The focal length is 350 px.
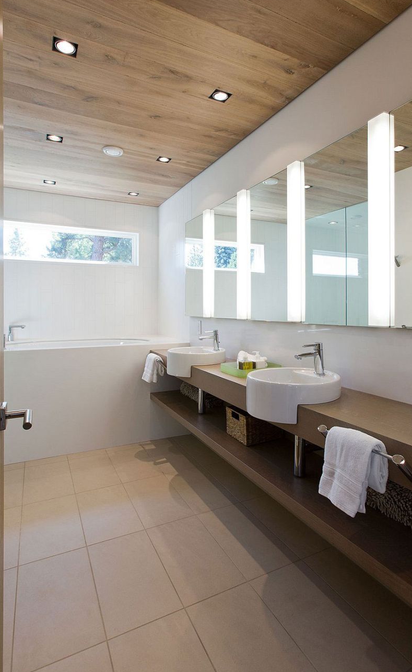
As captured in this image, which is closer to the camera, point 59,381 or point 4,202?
point 59,381

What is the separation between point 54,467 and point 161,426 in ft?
3.50

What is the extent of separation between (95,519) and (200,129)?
9.08 ft

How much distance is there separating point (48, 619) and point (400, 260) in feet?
7.21

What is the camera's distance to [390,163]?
1.66 metres

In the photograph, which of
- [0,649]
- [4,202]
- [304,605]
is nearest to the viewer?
[0,649]

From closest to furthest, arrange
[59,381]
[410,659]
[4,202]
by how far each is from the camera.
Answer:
1. [410,659]
2. [59,381]
3. [4,202]

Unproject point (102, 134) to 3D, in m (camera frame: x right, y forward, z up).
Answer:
(-0.79, 2.68, 1.53)

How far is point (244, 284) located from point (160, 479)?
64.4 inches

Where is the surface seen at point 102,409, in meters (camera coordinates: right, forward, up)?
(-0.99, 3.30, -0.69)

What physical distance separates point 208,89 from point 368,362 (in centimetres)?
185

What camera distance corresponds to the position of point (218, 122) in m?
2.50

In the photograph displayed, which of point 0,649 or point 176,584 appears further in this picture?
point 176,584

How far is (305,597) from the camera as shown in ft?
5.12

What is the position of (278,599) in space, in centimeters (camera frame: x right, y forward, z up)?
(32, 155, -117)

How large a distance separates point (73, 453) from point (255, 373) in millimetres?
2104

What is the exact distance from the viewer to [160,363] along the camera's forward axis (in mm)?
3169

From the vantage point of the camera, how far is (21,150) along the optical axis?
2.96 meters

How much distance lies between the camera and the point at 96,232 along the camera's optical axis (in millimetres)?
4184

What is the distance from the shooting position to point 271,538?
1974 mm

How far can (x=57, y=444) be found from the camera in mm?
3107

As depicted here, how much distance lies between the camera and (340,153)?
6.27 feet

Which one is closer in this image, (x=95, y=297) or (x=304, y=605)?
(x=304, y=605)
